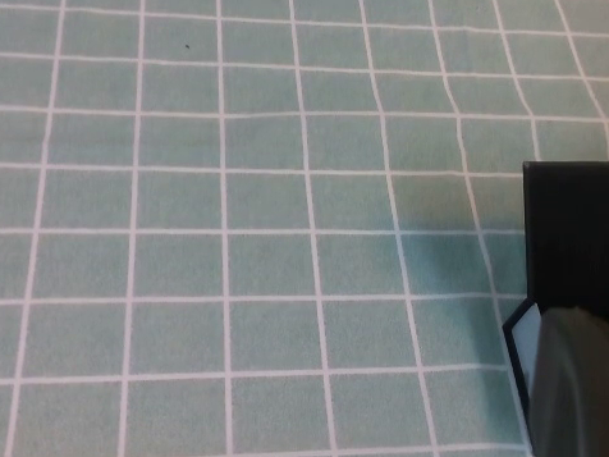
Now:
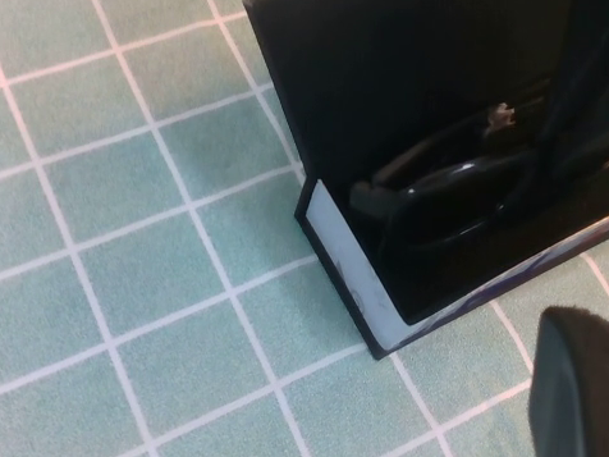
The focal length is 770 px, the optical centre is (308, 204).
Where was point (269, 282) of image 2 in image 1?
[450, 372]
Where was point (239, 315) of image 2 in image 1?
[422, 388]
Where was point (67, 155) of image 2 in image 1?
[334, 233]
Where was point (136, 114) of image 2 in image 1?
[388, 220]
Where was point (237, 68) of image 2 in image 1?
[470, 212]
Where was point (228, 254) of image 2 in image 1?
[426, 341]
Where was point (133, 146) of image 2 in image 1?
[380, 242]
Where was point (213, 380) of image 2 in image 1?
[390, 426]
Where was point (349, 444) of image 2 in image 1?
out of view
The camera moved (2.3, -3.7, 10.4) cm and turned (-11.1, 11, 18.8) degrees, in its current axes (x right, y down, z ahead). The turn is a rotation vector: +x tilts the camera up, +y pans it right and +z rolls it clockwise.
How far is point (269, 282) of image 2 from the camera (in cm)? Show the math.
In image 1: (450, 372)
Lens distortion: small
Corrected for the turn = (450, 372) rotated by (11.1, -11, -18.8) degrees = (322, 192)
Disparity in y = 192 - 282 = -90 px
Pixels from centre = 192 - 204 = -12 px
Depth = (focal length · move down - pixels from centre · move ahead) / disparity = (770 · (-3.7) - (-12) · 10.4) / (-90) = (-2849 - (-124.8)) / (-90) = -2724.2 / (-90) = 30.3 cm
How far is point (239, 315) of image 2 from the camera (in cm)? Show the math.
In image 1: (422, 388)
Lens distortion: small
Corrected for the turn = (422, 388) rotated by (11.1, -11, -18.8) degrees = (302, 215)
Disparity in y = 215 - 315 = -100 px
Pixels from centre = 215 - 204 = 11 px
Depth = (focal length · move down - pixels from centre · move ahead) / disparity = (770 · (-3.7) - 11 · 10.4) / (-100) = (-2849 - 114.4) / (-100) = -2963.4 / (-100) = 29.6 cm
